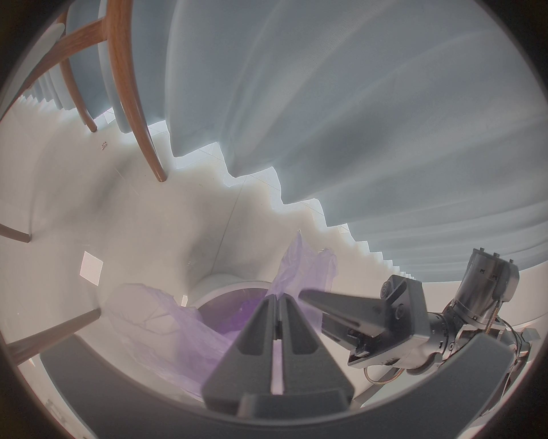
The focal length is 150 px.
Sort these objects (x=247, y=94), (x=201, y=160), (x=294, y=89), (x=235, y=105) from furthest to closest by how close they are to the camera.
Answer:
(x=201, y=160)
(x=235, y=105)
(x=247, y=94)
(x=294, y=89)

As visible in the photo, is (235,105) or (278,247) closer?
(235,105)

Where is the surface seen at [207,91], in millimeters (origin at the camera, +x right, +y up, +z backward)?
(-123, 240, -208)

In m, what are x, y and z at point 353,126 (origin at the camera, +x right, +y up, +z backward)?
(0.158, 0.185, -0.240)

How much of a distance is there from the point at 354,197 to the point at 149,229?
0.608 meters

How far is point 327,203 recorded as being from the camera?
1.758 ft

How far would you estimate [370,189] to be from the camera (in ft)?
1.274

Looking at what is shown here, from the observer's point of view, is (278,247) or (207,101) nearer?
(207,101)

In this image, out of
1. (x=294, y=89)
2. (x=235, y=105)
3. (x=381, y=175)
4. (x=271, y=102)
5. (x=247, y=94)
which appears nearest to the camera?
(x=294, y=89)

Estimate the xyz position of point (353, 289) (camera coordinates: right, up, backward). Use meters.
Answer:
(0.407, -0.356, -0.651)

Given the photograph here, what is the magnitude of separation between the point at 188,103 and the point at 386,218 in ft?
2.254

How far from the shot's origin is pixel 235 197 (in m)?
0.447

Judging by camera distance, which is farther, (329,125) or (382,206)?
(382,206)

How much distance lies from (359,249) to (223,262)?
68.1 centimetres

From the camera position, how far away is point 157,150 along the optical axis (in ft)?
1.156

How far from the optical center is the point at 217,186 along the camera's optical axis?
0.426m

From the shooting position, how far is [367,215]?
0.429m

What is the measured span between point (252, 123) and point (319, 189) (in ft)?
0.702

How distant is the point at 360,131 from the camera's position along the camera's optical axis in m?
0.234

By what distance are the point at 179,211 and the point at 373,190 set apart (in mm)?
557

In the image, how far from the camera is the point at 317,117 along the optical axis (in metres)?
0.252

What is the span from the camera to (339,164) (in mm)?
289

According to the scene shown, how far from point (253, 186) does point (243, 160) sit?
15.6cm
